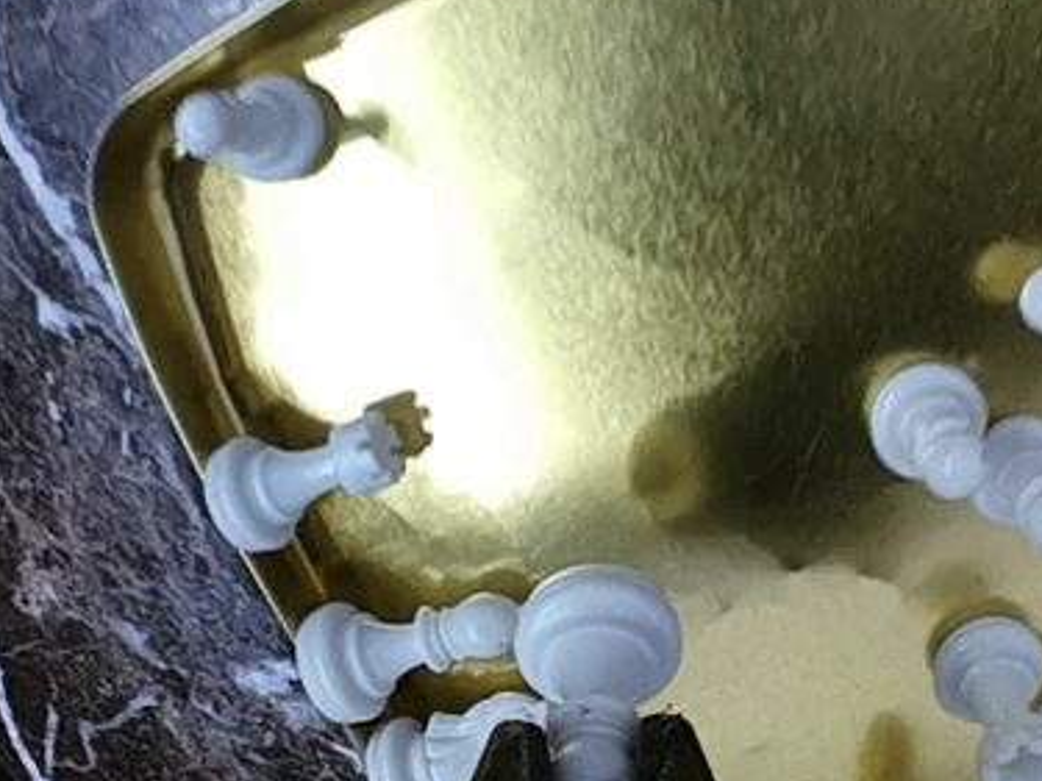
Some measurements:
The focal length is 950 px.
the white pawn at 262,129 to the gold tray at 732,107 straight line (cm):
6.3
the white pawn at 262,129 width (cm):
1.3
depth reading for the white pawn at 262,129 (cm):
12.4
